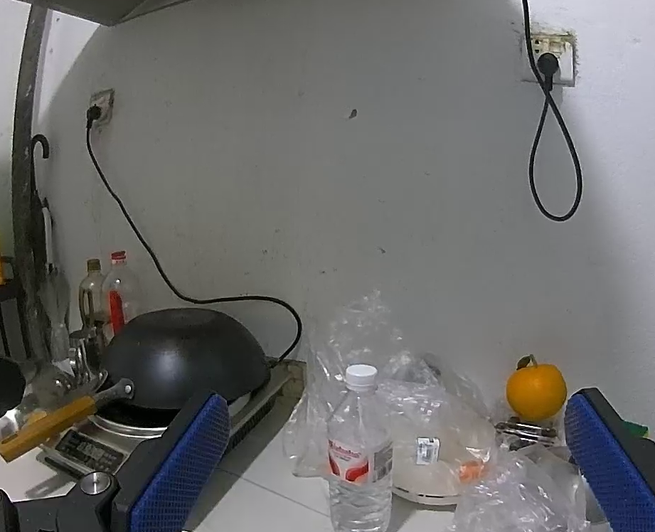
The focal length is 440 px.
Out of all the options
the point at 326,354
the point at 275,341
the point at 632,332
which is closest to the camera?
the point at 326,354

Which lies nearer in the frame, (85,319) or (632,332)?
(632,332)

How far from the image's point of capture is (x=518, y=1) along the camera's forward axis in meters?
0.599

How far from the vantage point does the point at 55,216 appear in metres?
1.086

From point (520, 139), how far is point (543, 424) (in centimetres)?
46.6

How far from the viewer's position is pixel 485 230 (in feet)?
2.241

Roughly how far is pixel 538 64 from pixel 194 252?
753 millimetres

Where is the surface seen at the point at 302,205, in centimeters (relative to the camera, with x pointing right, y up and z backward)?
(-4.7, 10.9, -79.6)

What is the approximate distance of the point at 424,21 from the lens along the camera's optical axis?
2.182 feet

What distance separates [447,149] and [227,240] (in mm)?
460

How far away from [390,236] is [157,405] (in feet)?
1.540

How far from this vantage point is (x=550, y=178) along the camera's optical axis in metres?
0.630

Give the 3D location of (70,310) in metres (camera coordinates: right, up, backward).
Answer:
(-0.744, -0.124, -1.099)

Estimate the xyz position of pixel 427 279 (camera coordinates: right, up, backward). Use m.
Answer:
(0.170, -0.024, -0.731)

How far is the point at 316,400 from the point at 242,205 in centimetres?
43.6

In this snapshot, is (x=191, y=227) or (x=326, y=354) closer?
(x=326, y=354)

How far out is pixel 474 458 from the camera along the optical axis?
0.495m

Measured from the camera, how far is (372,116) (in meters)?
0.725

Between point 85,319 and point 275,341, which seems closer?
point 275,341

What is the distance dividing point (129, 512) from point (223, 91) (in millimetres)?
874

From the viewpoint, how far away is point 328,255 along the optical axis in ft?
2.598

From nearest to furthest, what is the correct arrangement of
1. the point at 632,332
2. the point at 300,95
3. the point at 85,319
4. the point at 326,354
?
the point at 326,354 → the point at 632,332 → the point at 300,95 → the point at 85,319

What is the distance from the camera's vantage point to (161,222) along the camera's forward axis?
927 millimetres
